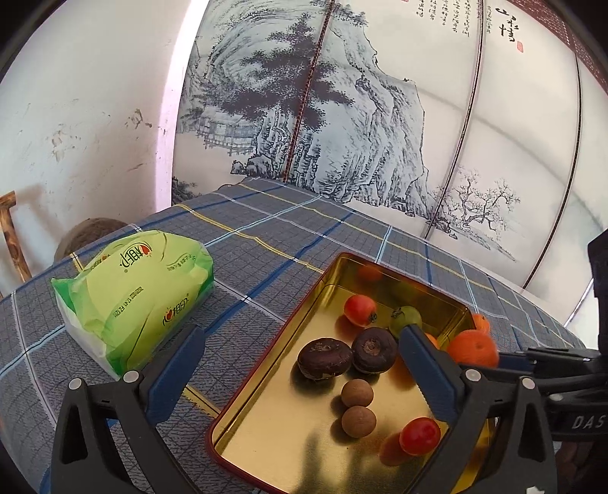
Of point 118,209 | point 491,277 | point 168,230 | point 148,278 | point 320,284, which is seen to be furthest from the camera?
point 118,209

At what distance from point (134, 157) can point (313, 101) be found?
680 mm

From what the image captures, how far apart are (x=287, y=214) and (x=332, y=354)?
1.116 feet

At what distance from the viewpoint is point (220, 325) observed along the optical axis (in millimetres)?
188

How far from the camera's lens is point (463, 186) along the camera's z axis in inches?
22.78

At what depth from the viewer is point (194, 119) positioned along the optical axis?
67.4 centimetres

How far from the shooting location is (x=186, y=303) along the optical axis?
0.163 m

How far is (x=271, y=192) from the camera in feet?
1.849

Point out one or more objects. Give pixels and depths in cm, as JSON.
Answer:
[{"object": "green plastic packet", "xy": [133, 296], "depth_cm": 12.1}, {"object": "ink landscape screen", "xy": [342, 113], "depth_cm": 58.1}]

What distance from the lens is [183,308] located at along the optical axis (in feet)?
0.531

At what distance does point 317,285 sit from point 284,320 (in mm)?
53

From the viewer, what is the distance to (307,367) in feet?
0.503

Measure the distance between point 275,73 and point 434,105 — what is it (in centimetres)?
48.8

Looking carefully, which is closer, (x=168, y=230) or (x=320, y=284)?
(x=320, y=284)

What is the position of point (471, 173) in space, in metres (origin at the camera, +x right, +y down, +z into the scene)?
(0.524, -0.262, 0.550)

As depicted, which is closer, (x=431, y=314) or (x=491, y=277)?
(x=431, y=314)

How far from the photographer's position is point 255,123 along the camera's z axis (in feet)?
2.123

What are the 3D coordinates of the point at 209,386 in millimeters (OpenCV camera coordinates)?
(-65, 91, 138)
